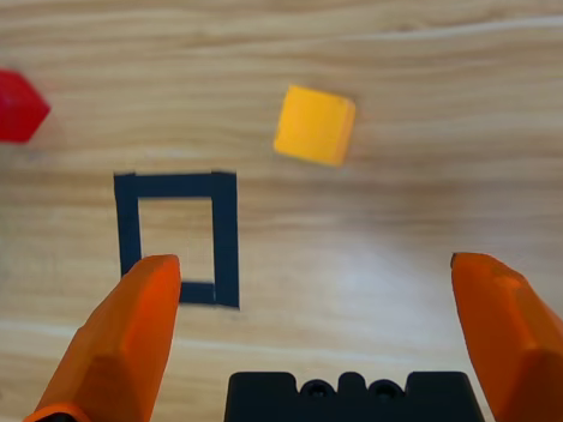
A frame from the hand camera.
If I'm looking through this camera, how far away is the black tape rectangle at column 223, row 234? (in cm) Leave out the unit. 34.9
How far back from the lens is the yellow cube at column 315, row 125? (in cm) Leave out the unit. 28.3
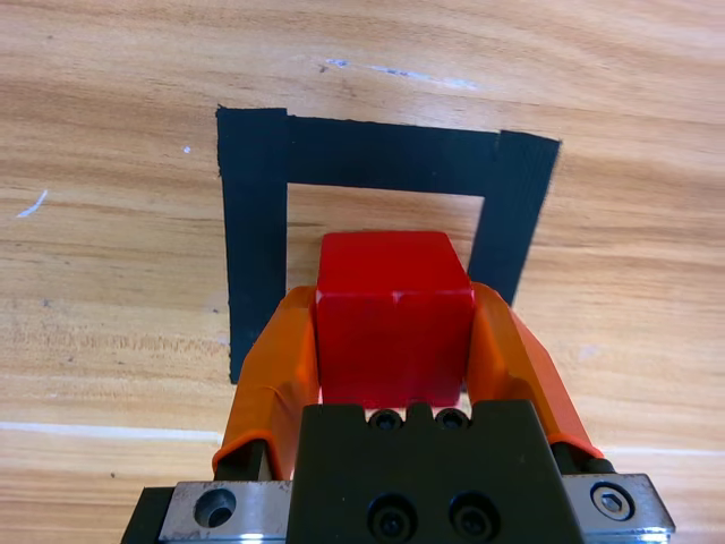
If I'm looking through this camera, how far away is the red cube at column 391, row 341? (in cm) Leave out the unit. 11.7
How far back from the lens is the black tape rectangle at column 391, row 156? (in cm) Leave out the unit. 13.5
